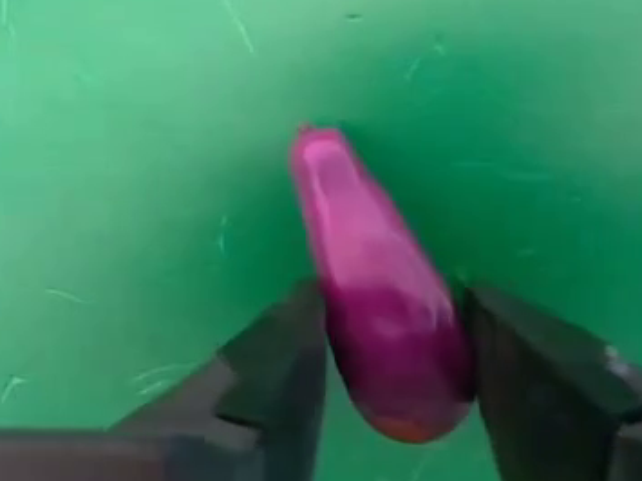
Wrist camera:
Between the point at x=4, y=122 and the point at x=402, y=434, what's the distance, in centimeters?

9.8cm

Measure the point at x=405, y=140 to the point at x=324, y=460, straight line. In centimeters, please.

7.1cm

At what distance from the camera does the point at x=324, y=460 appear, in centimeters?

12.9cm

How much distance separates the camera from the point at x=4, y=122, in centimeters?

11.8cm

What is the depth value of the point at x=402, y=434, in centimeters?

10.0cm

